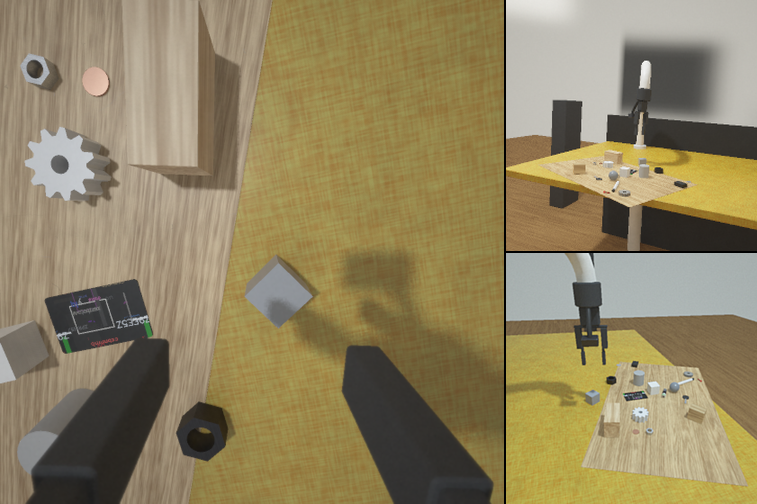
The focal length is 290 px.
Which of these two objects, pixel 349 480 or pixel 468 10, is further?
pixel 349 480

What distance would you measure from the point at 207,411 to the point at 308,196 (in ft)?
0.677

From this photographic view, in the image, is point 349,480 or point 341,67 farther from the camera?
point 349,480

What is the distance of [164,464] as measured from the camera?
0.276 meters

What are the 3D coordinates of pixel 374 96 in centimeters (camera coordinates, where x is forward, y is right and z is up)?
(21.6, 9.3, 11.8)

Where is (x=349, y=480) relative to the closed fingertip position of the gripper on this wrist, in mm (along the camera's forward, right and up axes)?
(187, 92, -184)

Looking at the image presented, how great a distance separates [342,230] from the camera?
0.234 m

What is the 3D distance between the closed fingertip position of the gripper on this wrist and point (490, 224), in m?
0.244

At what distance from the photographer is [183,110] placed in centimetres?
16.7

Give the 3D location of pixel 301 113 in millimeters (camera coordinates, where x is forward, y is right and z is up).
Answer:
(219, 38, 106)

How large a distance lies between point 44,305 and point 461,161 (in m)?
0.367

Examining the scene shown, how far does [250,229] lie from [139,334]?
0.136 m

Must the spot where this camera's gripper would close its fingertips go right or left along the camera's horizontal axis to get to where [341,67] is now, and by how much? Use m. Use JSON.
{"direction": "right", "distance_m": 0.065}

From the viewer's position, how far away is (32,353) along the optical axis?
0.802 ft

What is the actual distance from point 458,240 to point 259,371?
20.1 centimetres

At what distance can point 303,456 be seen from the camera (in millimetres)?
271

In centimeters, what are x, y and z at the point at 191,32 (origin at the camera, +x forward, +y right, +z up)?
(16.0, -3.4, 12.3)

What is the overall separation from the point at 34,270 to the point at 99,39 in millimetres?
193

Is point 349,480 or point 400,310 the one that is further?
point 349,480

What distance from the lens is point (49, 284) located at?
0.249 m

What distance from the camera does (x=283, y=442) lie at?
0.269 meters

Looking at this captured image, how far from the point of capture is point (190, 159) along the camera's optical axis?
6.77 inches

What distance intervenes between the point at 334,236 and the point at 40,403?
0.311 meters

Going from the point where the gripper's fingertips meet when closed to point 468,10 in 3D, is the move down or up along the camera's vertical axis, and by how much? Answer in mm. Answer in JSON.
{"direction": "up", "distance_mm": 207}

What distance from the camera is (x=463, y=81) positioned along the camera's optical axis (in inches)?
8.34
